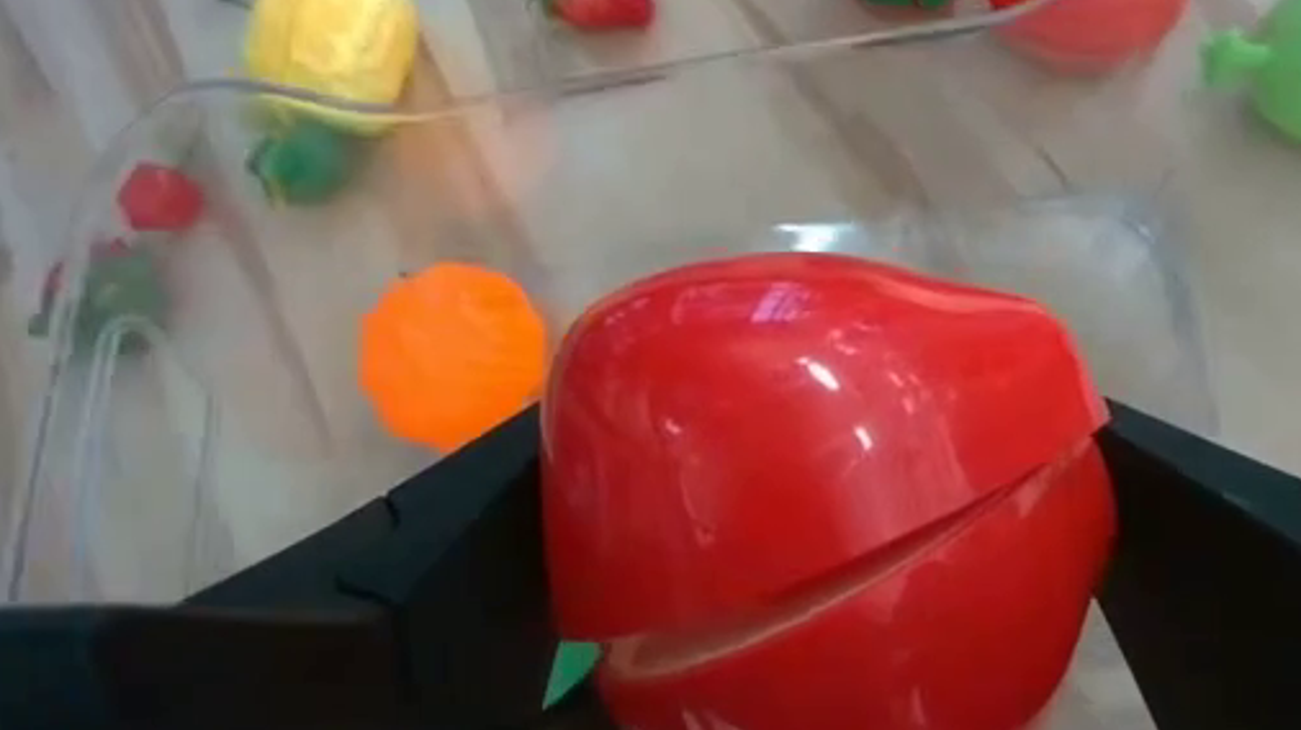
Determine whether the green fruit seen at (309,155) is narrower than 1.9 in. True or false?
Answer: true
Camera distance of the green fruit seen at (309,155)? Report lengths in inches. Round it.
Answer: 11
